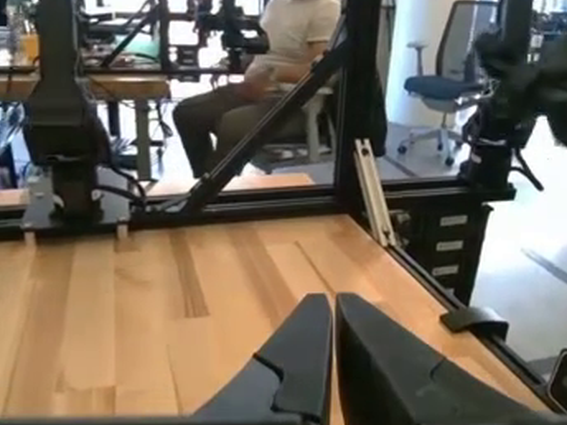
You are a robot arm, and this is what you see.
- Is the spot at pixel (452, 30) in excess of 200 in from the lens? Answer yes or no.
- No
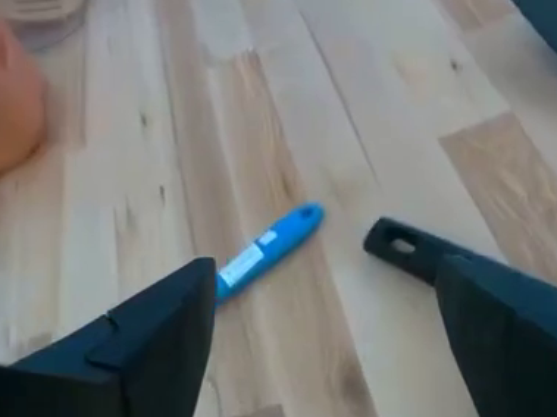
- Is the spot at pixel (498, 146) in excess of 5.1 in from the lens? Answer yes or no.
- Yes
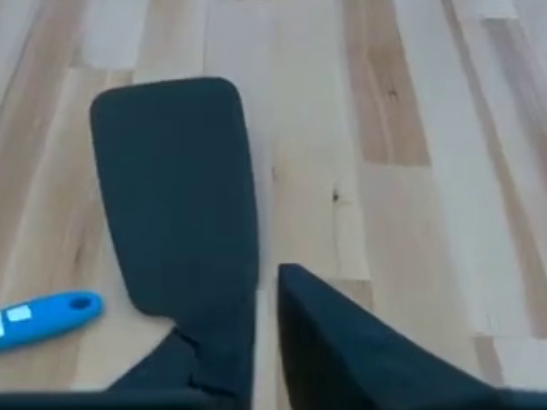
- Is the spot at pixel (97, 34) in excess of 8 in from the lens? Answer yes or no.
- Yes
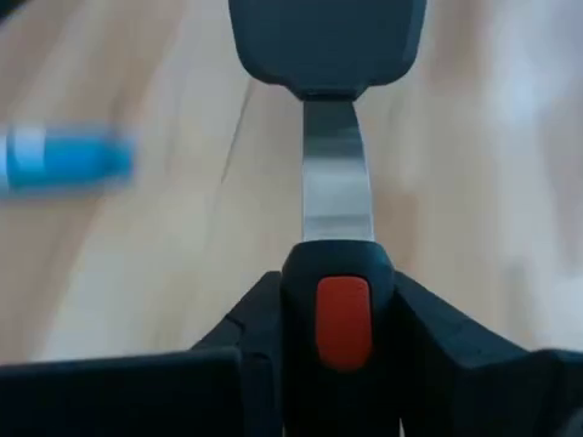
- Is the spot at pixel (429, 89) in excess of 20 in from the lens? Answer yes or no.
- No
